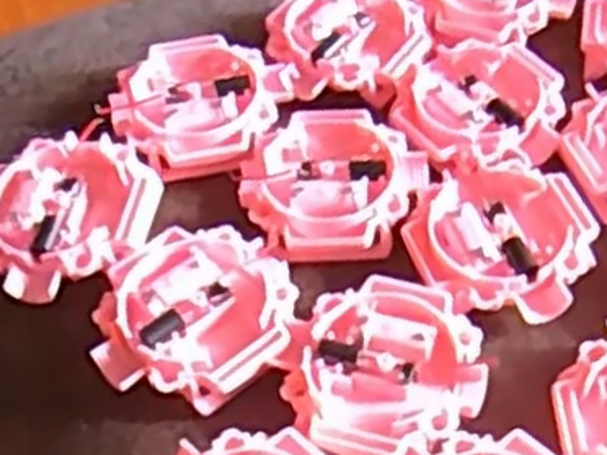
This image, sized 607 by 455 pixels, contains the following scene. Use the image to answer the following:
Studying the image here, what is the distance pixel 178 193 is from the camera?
1.116 feet

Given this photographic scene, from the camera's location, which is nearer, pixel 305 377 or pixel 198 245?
pixel 305 377

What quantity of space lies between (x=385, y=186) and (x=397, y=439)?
0.268ft

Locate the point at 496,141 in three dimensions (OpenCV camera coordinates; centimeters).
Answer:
(5.9, -2.7, 32.3)

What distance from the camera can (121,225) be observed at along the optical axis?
1.032 ft

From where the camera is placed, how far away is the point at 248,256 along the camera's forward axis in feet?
1.01

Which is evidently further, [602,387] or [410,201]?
[410,201]

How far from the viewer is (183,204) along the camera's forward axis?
0.34 m

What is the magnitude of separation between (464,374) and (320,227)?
0.204 ft

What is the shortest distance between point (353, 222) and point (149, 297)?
0.06m

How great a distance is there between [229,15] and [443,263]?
142 millimetres

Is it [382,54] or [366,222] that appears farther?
[382,54]

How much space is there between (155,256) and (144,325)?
0.02 m

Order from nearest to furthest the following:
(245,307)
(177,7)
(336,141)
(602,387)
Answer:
(602,387)
(245,307)
(336,141)
(177,7)

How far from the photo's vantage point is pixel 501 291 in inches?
11.39

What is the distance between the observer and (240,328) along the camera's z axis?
298 millimetres

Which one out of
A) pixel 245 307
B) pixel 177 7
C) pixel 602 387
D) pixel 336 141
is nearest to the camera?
pixel 602 387

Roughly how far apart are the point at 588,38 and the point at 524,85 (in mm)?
34

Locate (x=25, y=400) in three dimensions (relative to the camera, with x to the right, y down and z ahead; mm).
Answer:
(-77, 48, 307)

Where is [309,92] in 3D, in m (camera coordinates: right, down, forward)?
(0.002, -0.044, 0.350)

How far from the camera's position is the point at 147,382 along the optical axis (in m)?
0.28

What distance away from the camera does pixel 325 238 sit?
30.9cm

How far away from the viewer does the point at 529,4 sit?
0.36m
